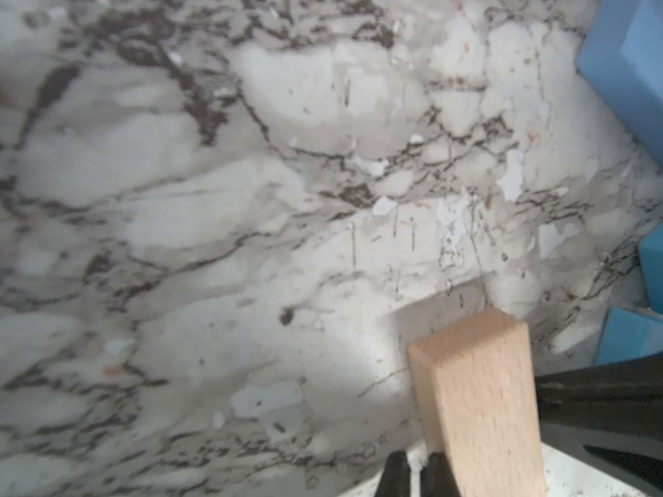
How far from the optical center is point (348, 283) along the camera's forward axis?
3.56 inches

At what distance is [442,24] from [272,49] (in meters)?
0.04

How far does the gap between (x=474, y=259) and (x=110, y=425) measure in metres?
0.09

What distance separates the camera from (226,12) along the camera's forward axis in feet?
0.25

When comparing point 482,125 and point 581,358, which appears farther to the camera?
point 581,358

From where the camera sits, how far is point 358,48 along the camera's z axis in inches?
3.26

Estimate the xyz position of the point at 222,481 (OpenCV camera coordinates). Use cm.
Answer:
(-2.4, 5.0, 9.1)

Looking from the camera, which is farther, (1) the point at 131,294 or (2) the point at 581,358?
(2) the point at 581,358

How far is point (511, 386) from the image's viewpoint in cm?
8.6

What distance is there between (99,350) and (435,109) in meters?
0.09

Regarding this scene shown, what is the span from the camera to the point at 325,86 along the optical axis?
0.271 ft

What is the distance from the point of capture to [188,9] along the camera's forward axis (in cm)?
7.6

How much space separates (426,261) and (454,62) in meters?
0.05

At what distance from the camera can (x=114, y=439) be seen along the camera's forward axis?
85mm

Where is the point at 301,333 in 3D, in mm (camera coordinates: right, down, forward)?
(-6, 19, 90)

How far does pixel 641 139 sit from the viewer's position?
0.10 m

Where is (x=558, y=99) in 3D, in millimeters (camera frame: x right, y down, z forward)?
(65, -41, 97)

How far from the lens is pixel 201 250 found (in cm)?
8.3

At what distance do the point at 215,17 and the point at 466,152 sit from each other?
6.1 cm

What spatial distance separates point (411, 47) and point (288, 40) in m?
0.03

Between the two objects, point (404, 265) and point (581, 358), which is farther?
point (581, 358)
